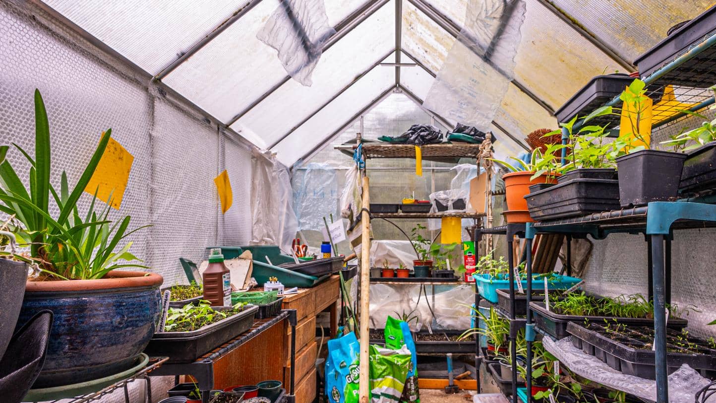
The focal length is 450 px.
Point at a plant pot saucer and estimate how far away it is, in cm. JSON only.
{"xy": [86, 385], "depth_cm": 91.4}
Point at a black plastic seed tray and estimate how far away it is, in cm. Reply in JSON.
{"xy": [642, 350], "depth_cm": 128.2}
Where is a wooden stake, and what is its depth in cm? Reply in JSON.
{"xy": [365, 320], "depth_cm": 270.0}
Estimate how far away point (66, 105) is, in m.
1.54
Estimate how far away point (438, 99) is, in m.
2.52
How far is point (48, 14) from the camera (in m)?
1.46
